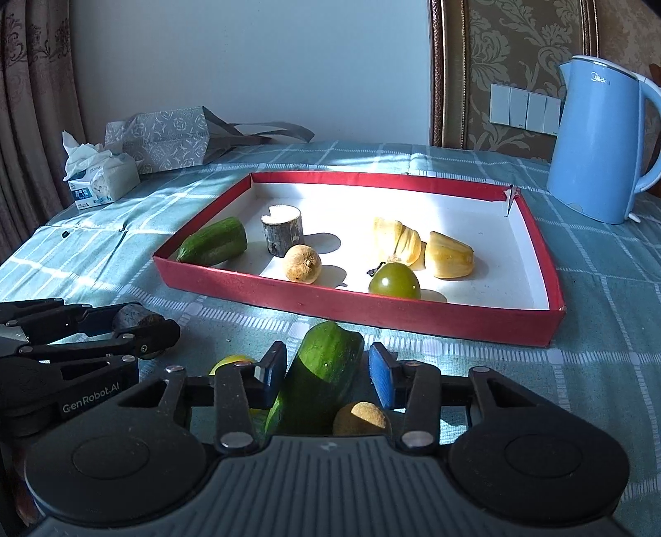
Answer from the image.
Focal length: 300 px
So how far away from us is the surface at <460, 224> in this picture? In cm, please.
29.0 cm.
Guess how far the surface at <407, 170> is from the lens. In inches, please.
Roughly 17.2 in from the viewpoint.
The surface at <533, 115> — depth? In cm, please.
48.9 cm, roughly.
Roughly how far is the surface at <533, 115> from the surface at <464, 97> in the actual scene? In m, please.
Best guess: 0.165 m.
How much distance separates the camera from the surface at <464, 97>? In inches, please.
Maybe 20.5 in.
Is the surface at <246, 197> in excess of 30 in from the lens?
Nope.
